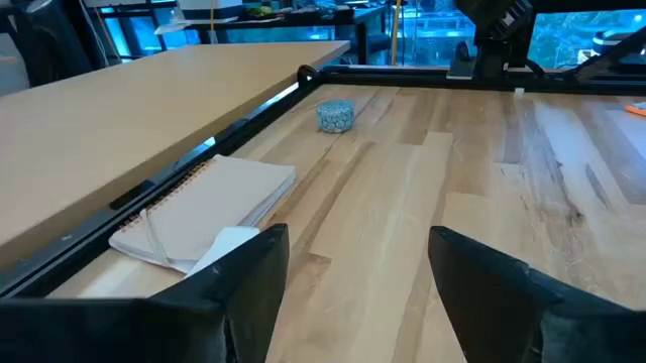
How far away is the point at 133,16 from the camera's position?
2968 millimetres

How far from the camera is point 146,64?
1077mm

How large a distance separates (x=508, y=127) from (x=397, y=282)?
36.3 centimetres

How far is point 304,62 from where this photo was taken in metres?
0.891

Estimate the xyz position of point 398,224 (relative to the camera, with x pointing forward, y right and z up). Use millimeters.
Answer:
(332, 74, -40)

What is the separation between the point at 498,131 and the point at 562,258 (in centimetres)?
26.4

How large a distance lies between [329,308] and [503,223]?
7.58 inches

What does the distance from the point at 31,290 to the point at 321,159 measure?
0.334 m

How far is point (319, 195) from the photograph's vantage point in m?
0.388

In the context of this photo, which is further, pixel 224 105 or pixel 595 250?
pixel 224 105

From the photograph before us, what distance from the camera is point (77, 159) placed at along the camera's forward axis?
47.7 cm

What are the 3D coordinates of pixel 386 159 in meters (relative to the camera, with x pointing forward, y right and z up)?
(0.447, 0.082, 0.034)

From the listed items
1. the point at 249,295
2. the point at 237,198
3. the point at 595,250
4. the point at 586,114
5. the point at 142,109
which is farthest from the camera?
the point at 142,109

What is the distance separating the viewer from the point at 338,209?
1.188 feet

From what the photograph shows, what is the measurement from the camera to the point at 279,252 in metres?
0.086

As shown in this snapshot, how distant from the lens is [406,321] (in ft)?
0.785

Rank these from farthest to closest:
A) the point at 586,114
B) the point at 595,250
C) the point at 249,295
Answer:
the point at 586,114 → the point at 595,250 → the point at 249,295

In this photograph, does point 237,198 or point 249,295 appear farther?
point 237,198

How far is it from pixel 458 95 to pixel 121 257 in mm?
611

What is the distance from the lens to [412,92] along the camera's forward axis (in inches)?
26.60

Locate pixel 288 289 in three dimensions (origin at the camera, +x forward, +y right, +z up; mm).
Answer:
(274, -32, -88)

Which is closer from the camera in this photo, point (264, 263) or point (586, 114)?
point (264, 263)

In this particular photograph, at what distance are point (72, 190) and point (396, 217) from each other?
1.293ft
